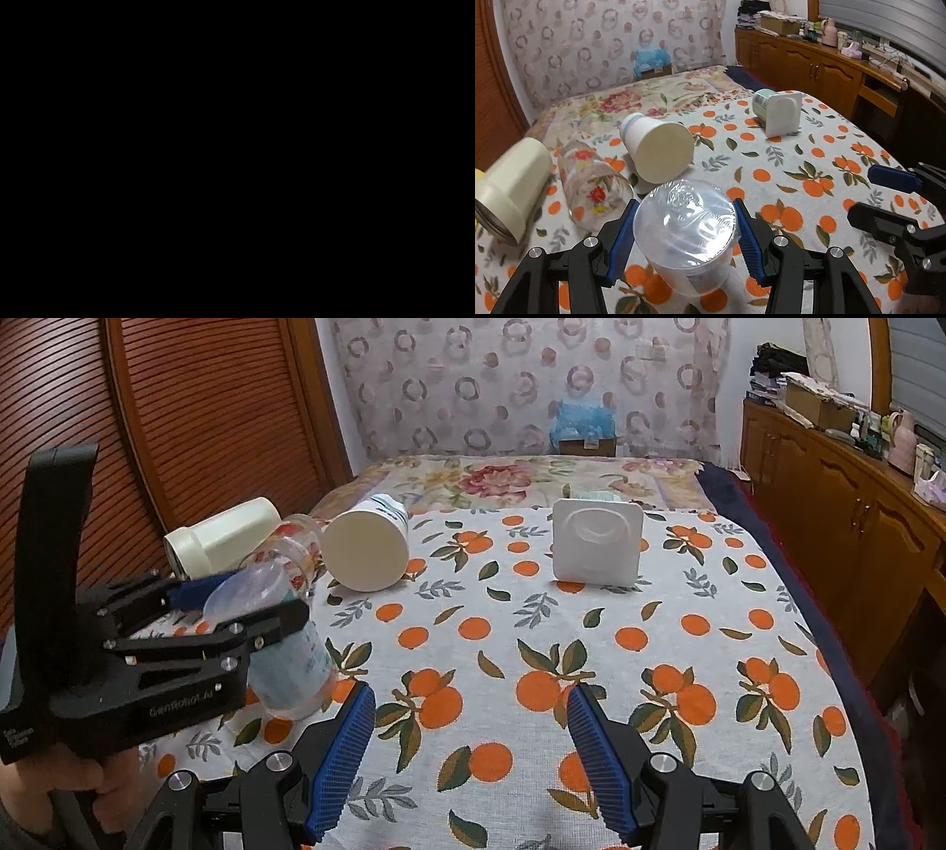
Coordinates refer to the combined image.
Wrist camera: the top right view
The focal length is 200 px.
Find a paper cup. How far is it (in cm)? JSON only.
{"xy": [657, 152], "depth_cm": 20.2}
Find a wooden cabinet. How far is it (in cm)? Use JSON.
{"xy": [816, 78], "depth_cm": 114.1}
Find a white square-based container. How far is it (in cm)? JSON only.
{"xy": [780, 113], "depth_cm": 25.3}
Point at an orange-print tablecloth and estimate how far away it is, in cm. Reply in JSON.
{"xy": [799, 178], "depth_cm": 20.5}
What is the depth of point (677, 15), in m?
1.655
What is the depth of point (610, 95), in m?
1.201
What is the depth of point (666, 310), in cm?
11.8
